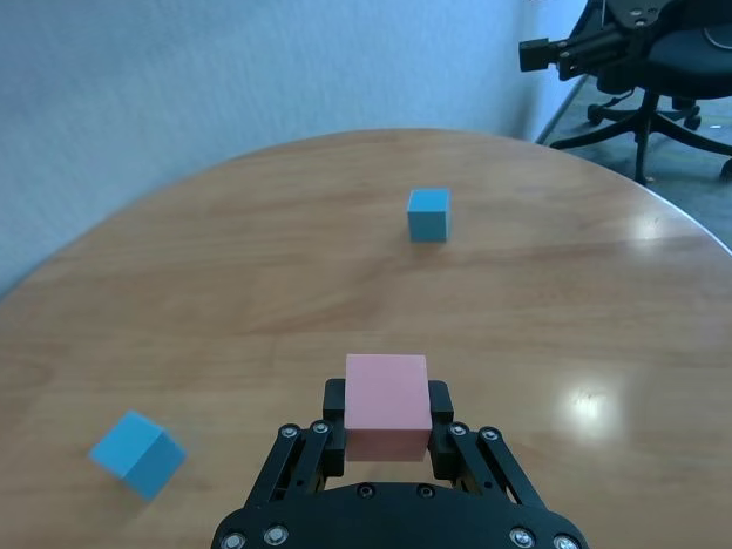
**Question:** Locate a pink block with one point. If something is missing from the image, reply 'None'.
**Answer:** (386, 406)

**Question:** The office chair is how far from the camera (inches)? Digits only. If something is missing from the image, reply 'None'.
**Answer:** 51.2

